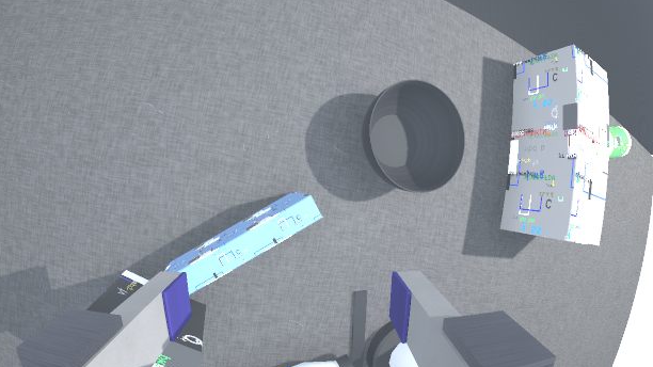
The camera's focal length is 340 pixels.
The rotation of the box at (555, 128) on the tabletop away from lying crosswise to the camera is 80 deg.
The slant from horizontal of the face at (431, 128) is 53 deg.
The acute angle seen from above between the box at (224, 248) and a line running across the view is 29 deg.
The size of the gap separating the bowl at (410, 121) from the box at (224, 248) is 2.7 inches.
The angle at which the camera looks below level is 73 deg.
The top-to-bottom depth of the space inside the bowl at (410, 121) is 2.1 inches.
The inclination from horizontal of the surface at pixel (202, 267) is 1 deg.
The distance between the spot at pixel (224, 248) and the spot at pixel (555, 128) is 15.0 inches.
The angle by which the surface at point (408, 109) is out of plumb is 44 deg.
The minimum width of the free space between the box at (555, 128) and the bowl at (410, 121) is 5.0 inches.
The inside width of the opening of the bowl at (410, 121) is 4.1 inches.
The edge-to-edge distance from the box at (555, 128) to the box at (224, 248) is 10.5 inches.
